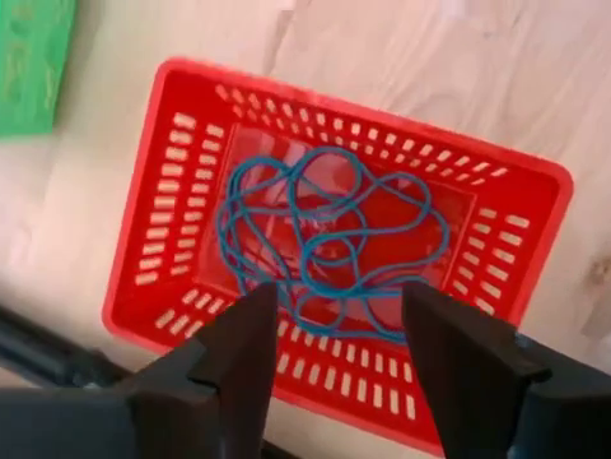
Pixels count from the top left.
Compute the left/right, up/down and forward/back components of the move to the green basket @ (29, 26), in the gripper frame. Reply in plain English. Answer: In the end effector's own frame, reaching the green basket @ (29, 26) takes a move of 0.132 m to the left, 0.080 m up and 0.108 m forward.
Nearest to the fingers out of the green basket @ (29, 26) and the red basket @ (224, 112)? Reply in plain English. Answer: The jaws are nearer to one of the green basket @ (29, 26) and the red basket @ (224, 112), namely the red basket.
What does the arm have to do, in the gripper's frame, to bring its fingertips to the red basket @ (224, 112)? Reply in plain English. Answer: In the gripper frame, the offset from the fingertips to the red basket @ (224, 112) is 0.045 m to the left, 0.043 m up and 0.098 m forward.
